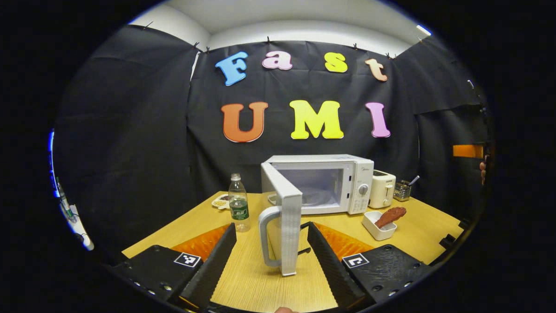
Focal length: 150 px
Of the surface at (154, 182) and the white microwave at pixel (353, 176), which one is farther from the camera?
The surface at (154, 182)
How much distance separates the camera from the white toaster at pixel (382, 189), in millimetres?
506 millimetres
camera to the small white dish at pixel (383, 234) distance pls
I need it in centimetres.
29.6 centimetres
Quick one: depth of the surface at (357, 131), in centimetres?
87.2 centimetres
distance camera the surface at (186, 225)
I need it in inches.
16.2 inches
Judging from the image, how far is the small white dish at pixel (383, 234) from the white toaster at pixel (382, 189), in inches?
10.6 inches
